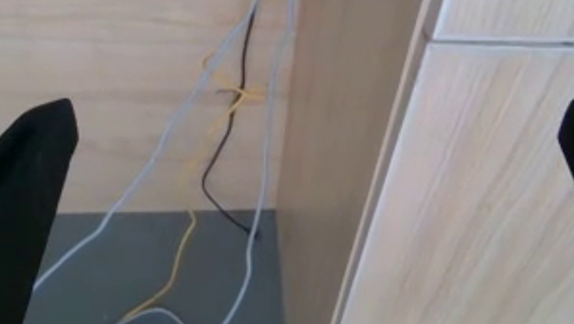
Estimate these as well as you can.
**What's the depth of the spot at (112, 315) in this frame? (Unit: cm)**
115.4

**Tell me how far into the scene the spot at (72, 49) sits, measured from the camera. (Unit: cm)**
99.8

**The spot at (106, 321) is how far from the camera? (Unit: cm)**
114.5

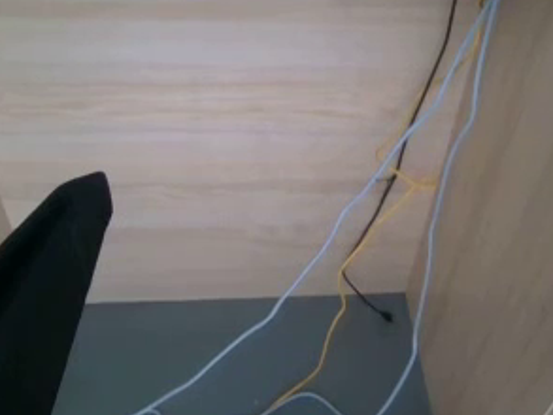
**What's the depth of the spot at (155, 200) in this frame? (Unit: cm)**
108.8

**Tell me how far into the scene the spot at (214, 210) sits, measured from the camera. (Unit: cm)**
111.2

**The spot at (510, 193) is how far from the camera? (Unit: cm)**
80.7

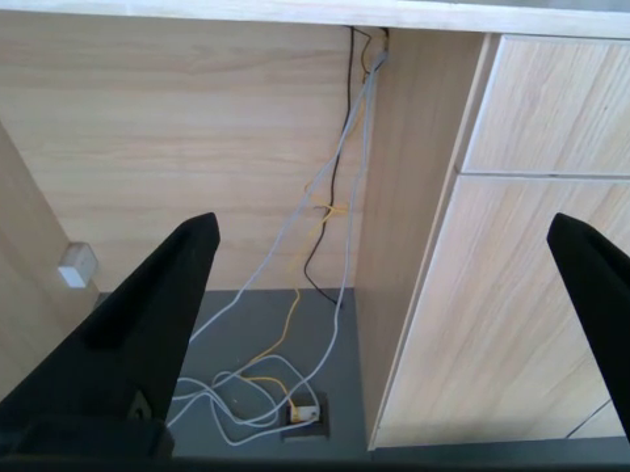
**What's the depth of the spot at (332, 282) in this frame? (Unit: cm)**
127.7

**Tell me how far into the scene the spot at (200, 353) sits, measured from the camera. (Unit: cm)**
118.8

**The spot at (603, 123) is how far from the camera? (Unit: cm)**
34.2

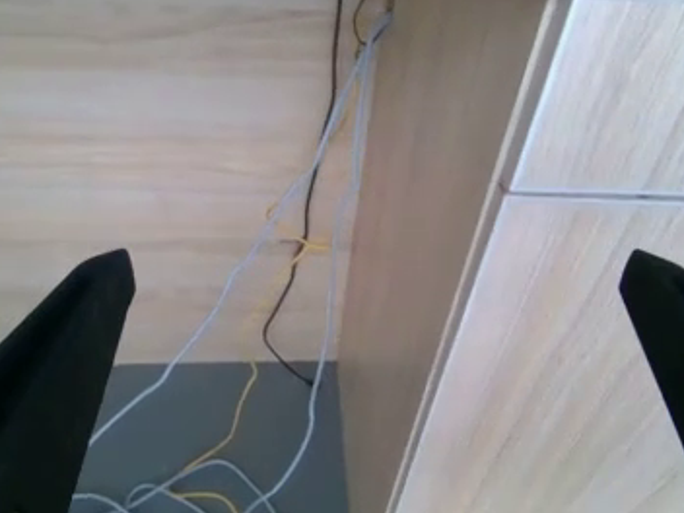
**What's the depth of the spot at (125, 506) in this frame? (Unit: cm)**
107.7

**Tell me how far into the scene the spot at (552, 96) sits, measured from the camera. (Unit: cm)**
35.7

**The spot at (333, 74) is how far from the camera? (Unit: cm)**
88.8

